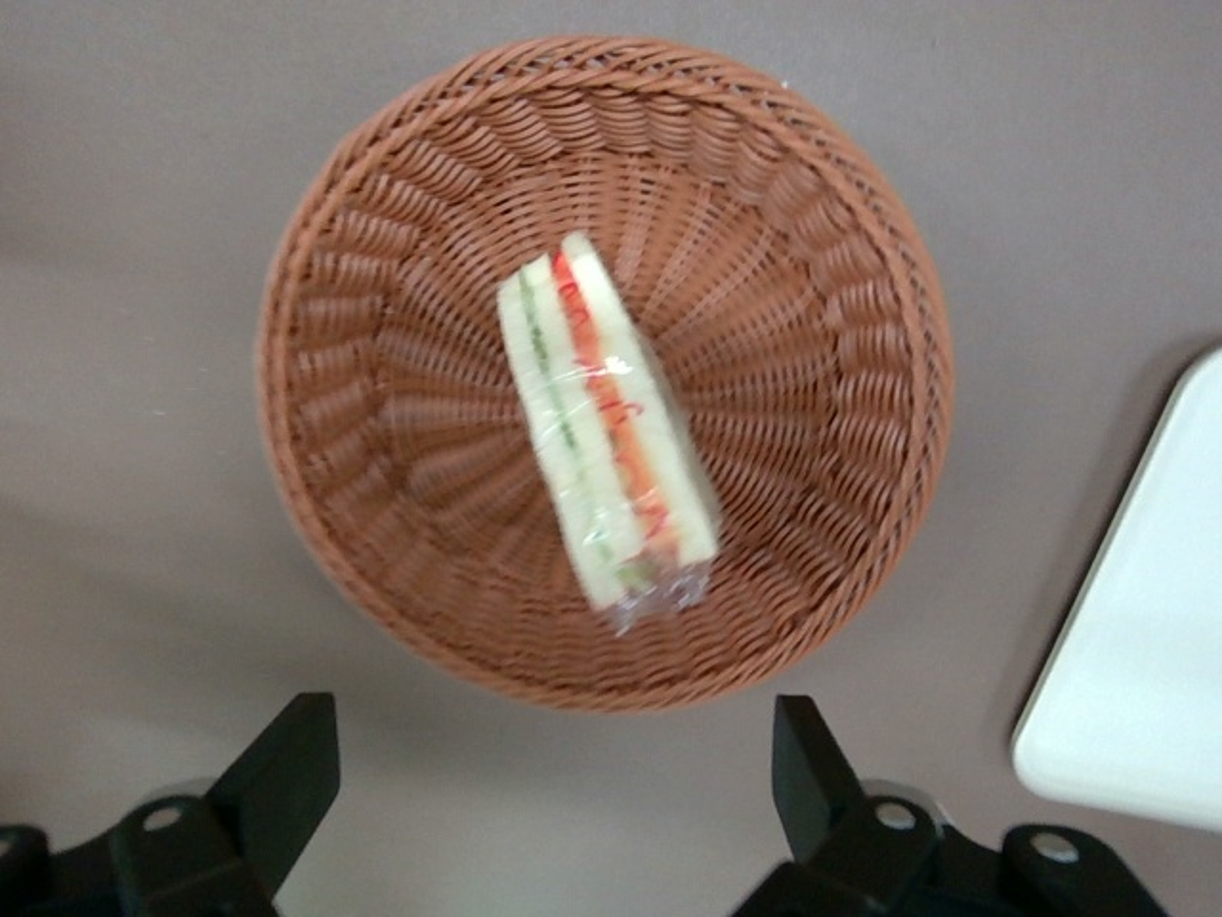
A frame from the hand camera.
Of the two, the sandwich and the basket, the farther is the basket.
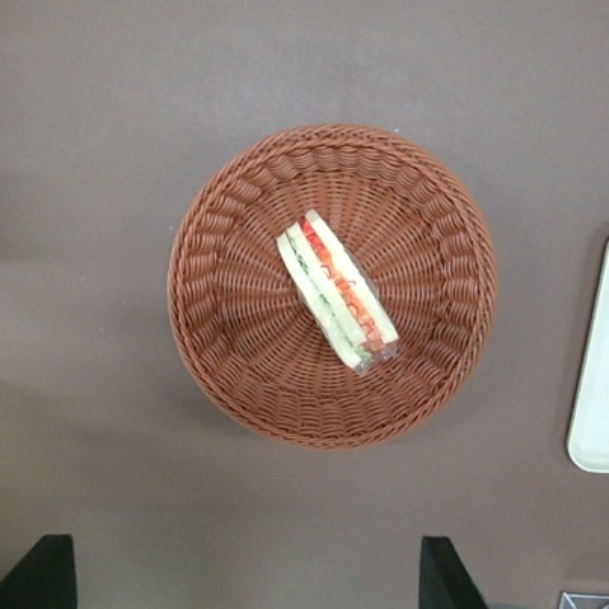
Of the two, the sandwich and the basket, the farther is the basket.
